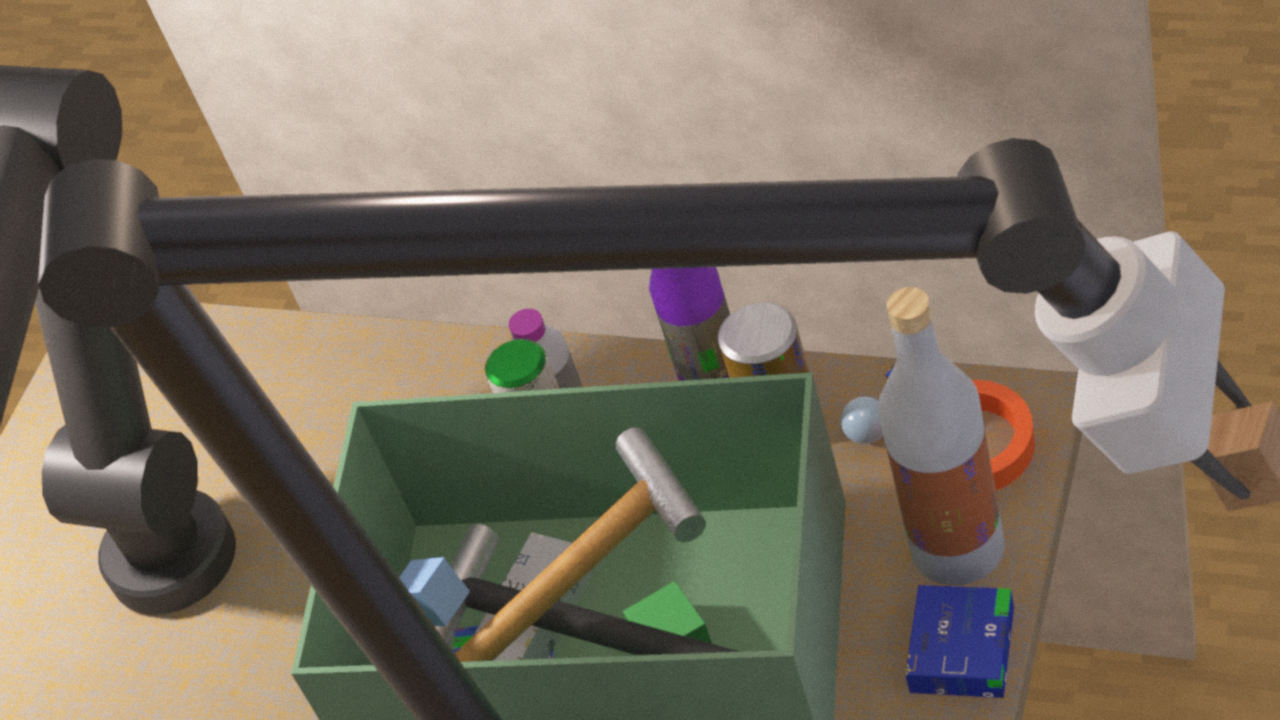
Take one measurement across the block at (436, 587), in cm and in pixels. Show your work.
Physical size ≈ 5.1 cm
Edge pixels: (416, 560), (454, 611)
Apparent size = √((454 - 416)² + (611 - 560)²) = 64 px
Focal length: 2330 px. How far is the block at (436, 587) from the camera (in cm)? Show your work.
Depth = focal length × physical size / apparent size = 2330 × 5.1 / 64 = 185.7 cm
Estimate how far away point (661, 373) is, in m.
2.080
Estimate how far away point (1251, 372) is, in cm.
308.1
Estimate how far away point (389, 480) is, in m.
1.965
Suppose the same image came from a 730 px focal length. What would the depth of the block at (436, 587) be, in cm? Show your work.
Depth = focal length × physical size / apparent size = 730 × 5.1 / 64 = 58.2 cm
